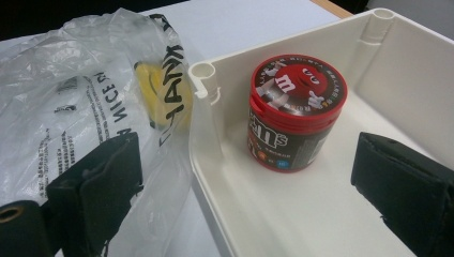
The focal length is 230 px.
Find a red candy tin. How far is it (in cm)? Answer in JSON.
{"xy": [298, 87], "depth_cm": 15.1}
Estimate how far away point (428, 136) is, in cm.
20.2
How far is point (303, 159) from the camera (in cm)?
17.8
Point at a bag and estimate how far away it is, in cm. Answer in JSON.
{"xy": [95, 85], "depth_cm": 25.5}
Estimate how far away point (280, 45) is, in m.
0.18
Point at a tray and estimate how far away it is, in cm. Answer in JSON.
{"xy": [296, 214], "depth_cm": 17.6}
